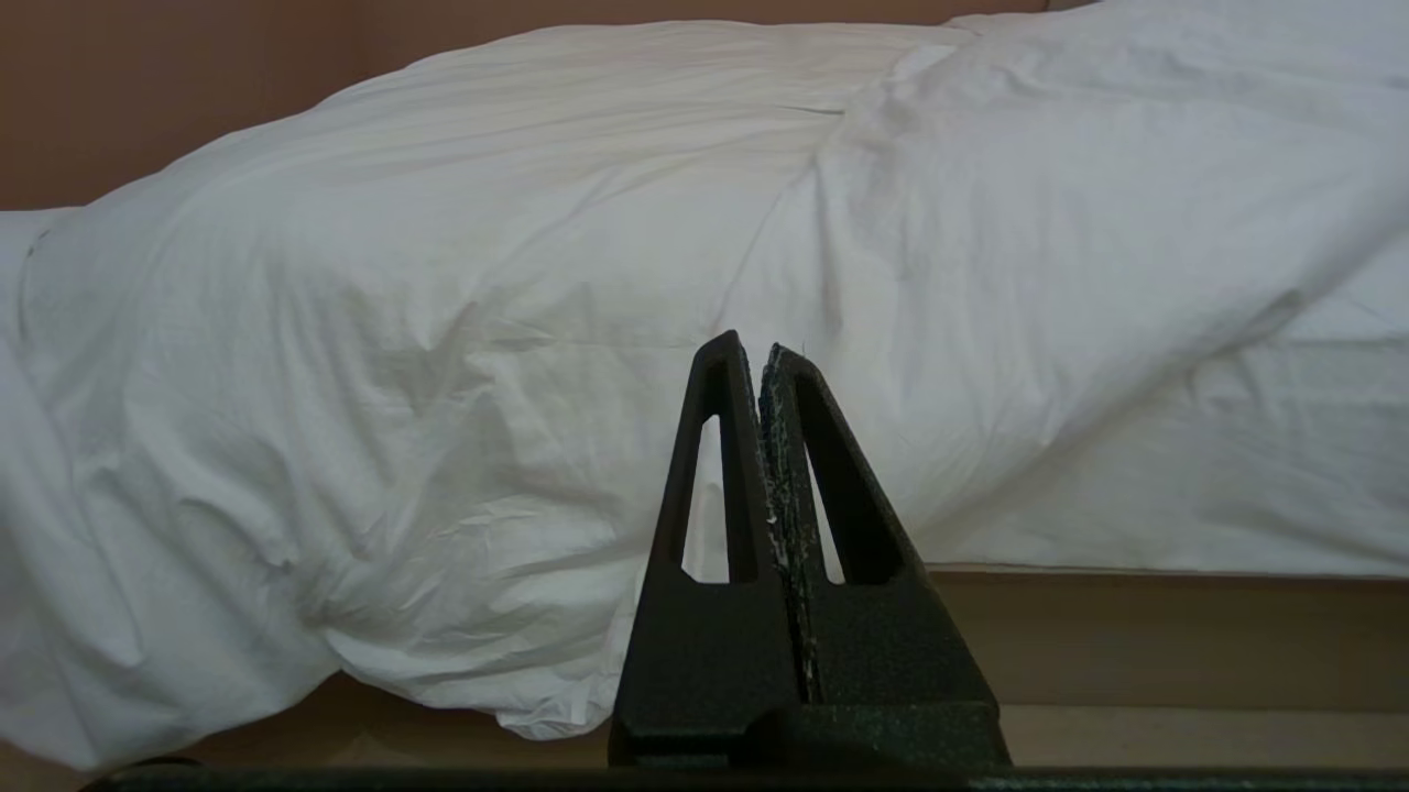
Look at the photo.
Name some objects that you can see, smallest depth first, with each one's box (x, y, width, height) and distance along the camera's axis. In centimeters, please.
white duvet: [0, 0, 1409, 767]; 53.3 cm
white bed sheet: [0, 22, 972, 745]; 53.3 cm
white bed sheet: [918, 243, 491, 336]; 55.1 cm

